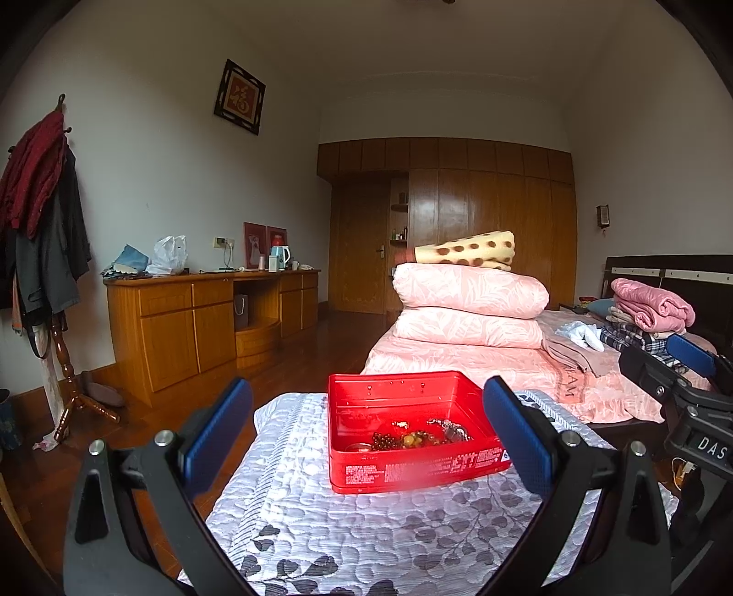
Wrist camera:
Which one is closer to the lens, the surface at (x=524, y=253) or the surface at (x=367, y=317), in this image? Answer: surface at (x=524, y=253)
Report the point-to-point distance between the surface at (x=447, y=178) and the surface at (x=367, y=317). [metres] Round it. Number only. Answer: 2.2
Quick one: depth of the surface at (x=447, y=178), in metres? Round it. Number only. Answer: 3.3
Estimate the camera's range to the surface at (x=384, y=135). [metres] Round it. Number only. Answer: 3.5
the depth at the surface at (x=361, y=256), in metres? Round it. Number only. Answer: 4.2
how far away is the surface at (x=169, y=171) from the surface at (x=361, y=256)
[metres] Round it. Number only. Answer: 3.1
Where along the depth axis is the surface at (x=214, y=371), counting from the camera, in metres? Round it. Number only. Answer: 1.6
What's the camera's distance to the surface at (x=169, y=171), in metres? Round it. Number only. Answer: 1.5
